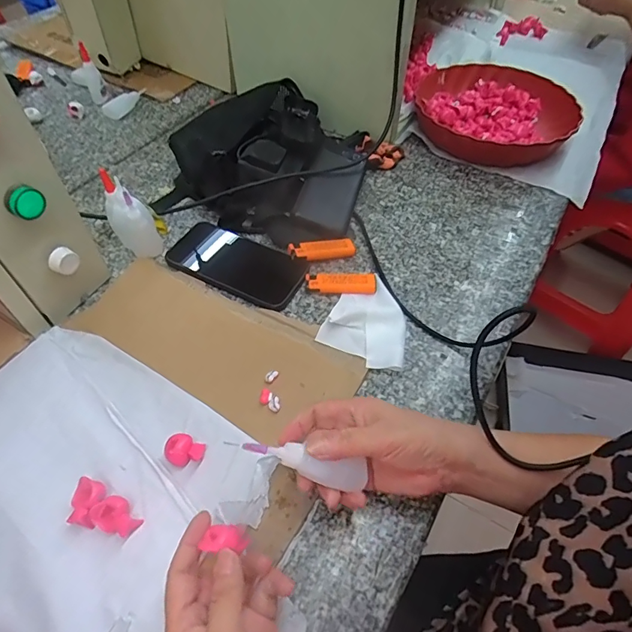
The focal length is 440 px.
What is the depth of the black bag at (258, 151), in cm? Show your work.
Edges: (155, 203), (356, 203)
Physical span ≈ 28.4 cm
Span in the image = 356 - 155 = 201 px
Depth = focal length * physical span / span in the image = 440 * 28.4 / 201 = 62.2 cm
